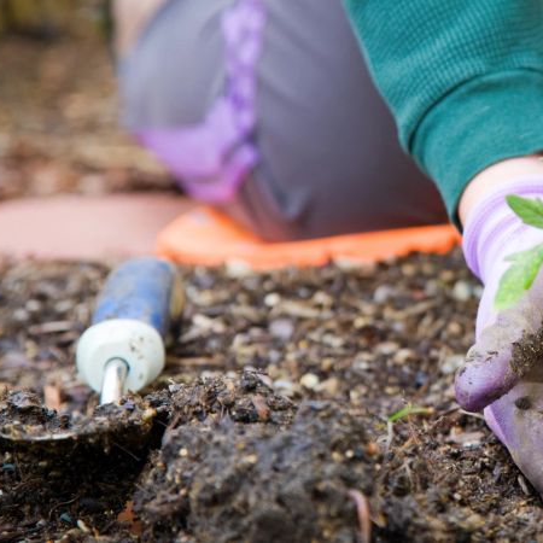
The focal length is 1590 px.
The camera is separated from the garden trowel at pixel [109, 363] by eighty-two centimetres.
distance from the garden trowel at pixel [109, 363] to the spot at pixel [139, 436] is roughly ten centimetres
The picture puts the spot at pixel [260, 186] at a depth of one hundred twelve centimetres.
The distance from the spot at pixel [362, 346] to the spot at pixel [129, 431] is twenty-three centimetres.
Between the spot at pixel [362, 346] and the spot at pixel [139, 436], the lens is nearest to the spot at pixel [139, 436].
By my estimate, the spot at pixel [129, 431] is seventy-two centimetres from the camera.
